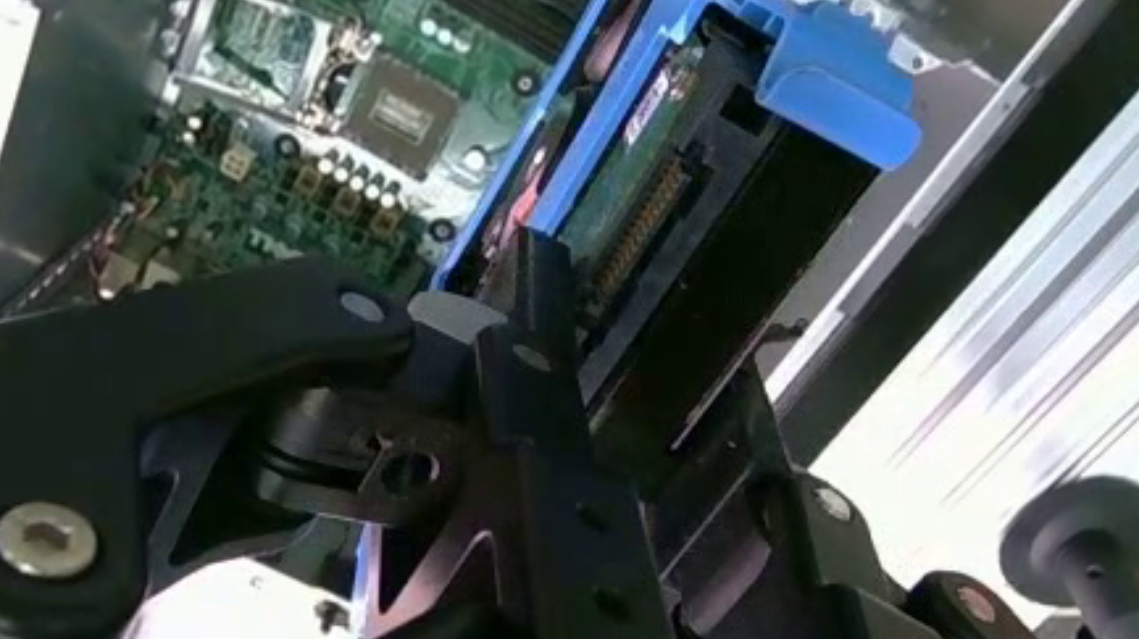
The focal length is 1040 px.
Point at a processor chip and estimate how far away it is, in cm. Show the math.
Position in the image: (403, 114)
Opposite edges: (356, 94), (445, 139)
Apparent size = √((445 − 356)² + (139 − 94)²) = 100 px
Actual size ≈ 4.1 cm
Distance from the camera = focal length × actual size / apparent size = 1040 × 4.1 / 100 = 42.6 cm
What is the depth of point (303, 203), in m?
0.46
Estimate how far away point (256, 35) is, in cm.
41.8
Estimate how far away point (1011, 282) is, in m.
0.47
